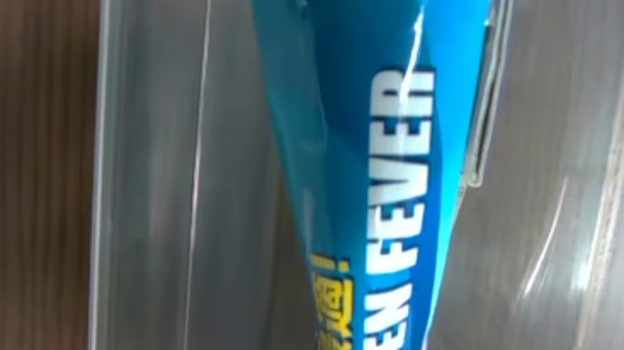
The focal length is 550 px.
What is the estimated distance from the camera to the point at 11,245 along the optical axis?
22.8 centimetres

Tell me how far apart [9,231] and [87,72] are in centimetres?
7.2

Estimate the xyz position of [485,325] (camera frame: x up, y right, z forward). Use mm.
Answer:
(-54, 62, 190)

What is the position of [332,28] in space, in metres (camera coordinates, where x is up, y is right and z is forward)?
(0.013, 0.002, 0.049)

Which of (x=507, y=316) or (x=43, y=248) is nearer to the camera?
(x=507, y=316)

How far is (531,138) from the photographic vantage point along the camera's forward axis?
0.18 meters

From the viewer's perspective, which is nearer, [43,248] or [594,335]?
[594,335]

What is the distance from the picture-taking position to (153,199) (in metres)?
0.21

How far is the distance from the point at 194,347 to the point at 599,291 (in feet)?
0.50

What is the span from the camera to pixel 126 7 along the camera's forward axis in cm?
21.0

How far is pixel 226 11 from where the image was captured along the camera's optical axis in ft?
0.66

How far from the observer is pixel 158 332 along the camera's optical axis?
21.7cm

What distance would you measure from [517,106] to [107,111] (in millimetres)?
148

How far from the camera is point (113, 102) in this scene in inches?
8.41

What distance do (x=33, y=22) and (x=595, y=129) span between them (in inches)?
8.11

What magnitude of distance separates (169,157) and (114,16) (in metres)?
0.05

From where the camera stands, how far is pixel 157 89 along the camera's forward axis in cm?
21.0

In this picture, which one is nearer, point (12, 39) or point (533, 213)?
point (533, 213)

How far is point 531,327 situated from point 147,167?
0.15 meters

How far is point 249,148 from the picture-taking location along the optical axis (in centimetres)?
20.4

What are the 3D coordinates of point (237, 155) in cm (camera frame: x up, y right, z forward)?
(0.7, -2.7, 20.5)
